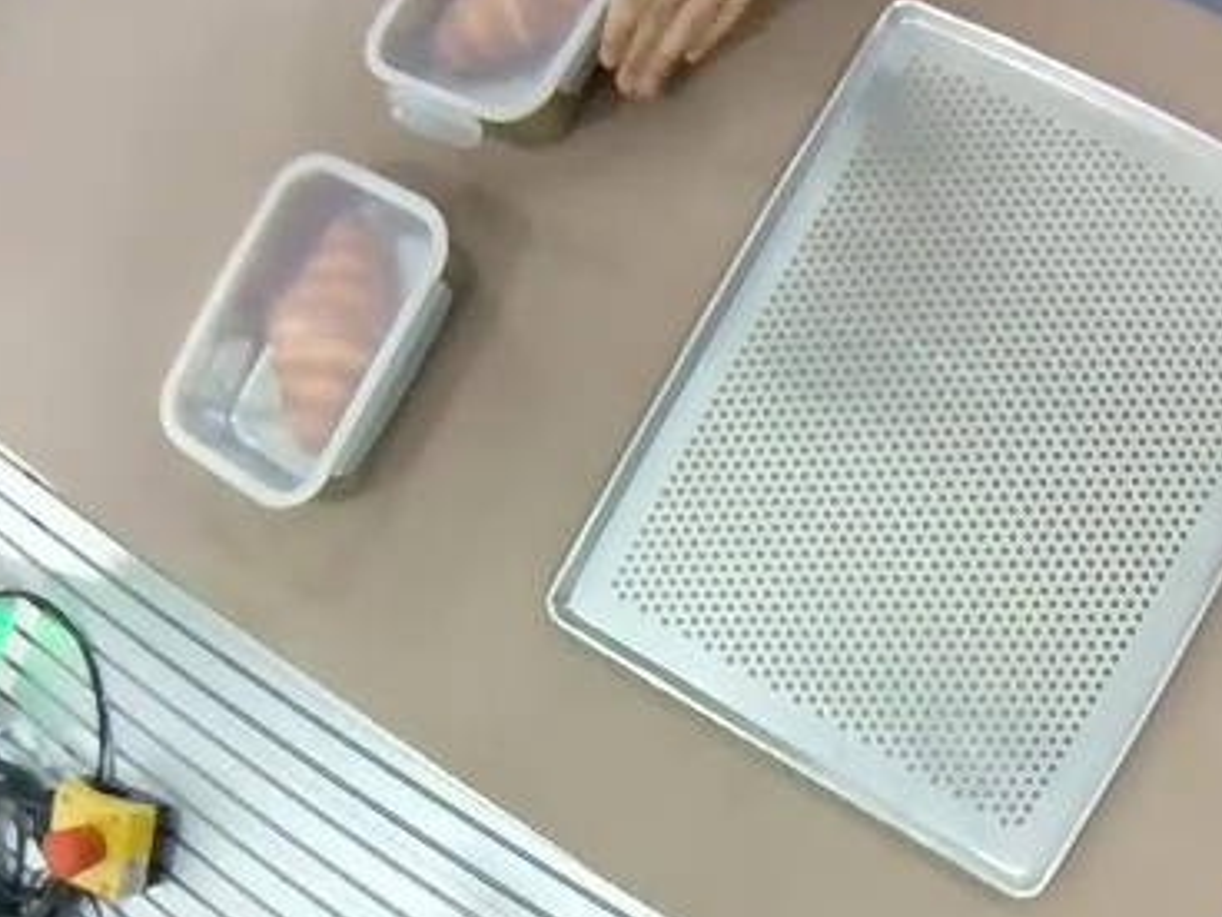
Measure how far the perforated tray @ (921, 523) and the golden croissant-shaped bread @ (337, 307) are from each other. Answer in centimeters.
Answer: 36.9 centimeters.
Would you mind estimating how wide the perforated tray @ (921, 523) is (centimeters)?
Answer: 30.8 centimeters.
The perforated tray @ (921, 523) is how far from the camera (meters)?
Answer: 0.621 meters.
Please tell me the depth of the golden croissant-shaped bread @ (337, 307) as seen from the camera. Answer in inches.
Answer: 27.0 inches.
